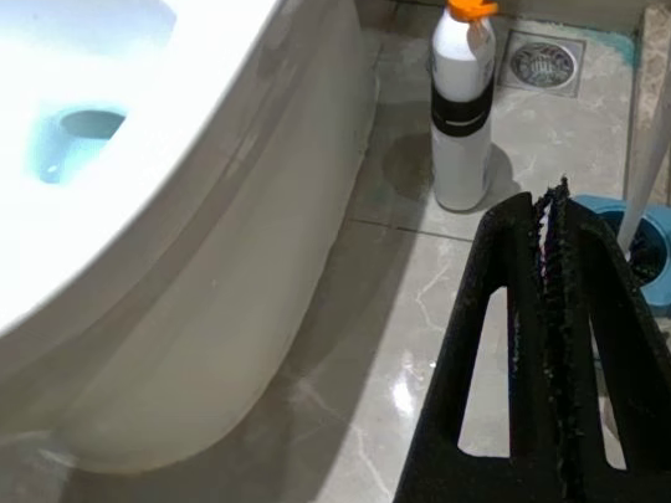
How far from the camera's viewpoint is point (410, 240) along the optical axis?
872 mm

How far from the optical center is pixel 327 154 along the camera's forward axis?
0.818 meters

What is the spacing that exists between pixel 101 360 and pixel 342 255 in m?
0.419

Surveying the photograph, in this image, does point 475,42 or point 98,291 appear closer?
point 98,291

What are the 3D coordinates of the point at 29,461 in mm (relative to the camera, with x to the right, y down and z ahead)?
(-283, 197, 802)

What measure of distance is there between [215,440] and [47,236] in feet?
1.351

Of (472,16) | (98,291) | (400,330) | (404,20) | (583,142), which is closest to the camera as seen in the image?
(98,291)

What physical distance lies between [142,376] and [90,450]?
0.128 metres

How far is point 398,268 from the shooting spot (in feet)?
2.804

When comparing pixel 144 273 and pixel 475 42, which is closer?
pixel 144 273

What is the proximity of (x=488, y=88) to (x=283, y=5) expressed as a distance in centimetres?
29.7

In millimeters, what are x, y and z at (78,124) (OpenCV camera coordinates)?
(-209, -106, 708)

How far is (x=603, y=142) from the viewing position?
91.3 cm

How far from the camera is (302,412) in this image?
0.784 meters

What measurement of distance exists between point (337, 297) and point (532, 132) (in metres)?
0.312

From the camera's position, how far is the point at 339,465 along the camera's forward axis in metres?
0.751

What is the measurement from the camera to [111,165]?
44.1 centimetres

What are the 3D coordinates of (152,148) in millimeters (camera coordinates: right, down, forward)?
(-95, -55, 447)

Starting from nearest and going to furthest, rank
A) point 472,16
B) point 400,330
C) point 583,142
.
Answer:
point 472,16 → point 400,330 → point 583,142

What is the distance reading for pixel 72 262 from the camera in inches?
15.94

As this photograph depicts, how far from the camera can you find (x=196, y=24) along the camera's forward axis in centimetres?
49.4

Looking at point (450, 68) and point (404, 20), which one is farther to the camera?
point (404, 20)

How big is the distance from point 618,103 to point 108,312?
2.337 feet
